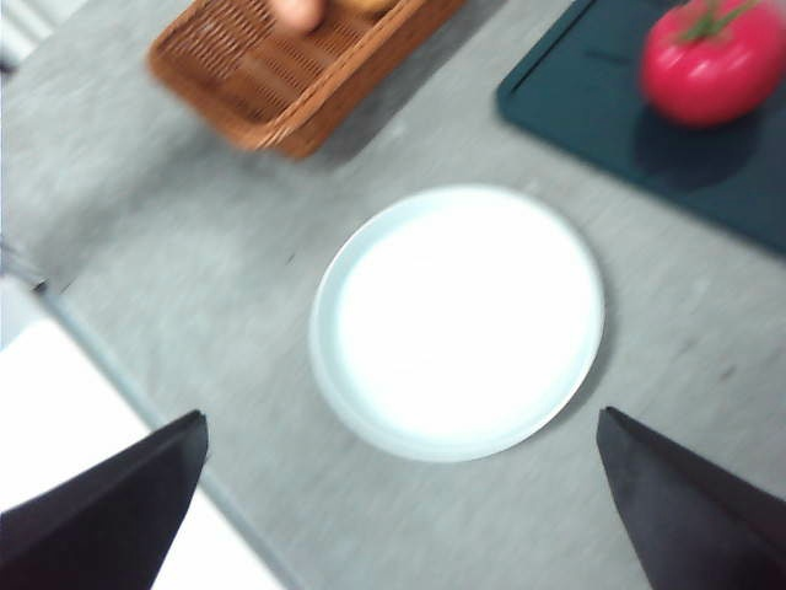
Is the white plate near column 457, row 316 less than 34 cm in width? yes
In the image, going from the white plate near column 457, row 316 to the dark tray near column 571, row 92, is the direction up or down? up
Compared with the tomato near column 714, row 60, is the white plate near column 457, row 316 further right or left in the photo? left
left or right: which way should the dark tray near column 571, row 92 move to be centred horizontally in the shot? left
Is the white plate near column 457, row 316 down or up from the basket near column 272, row 89, going by the image? down
Toward which side of the frame must the white plate near column 457, row 316 be moved to get to the basket near column 272, row 89? Say left or right. left
With respect to the tomato near column 714, row 60, does the white plate near column 457, row 316 appear down or up in the frame? down
